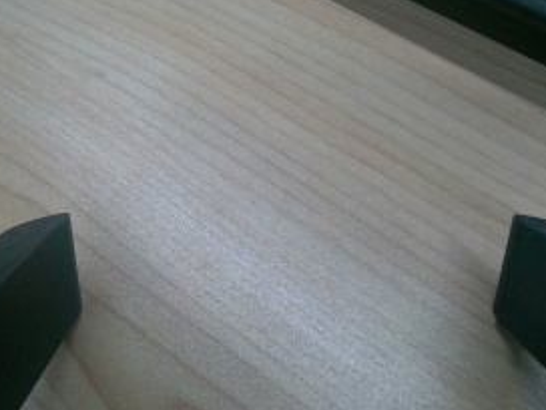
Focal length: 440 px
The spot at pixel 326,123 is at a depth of 5.2 in.
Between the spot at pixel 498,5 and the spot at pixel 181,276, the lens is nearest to the spot at pixel 181,276.
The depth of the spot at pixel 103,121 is 5.1 in.
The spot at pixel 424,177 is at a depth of 4.9 in.
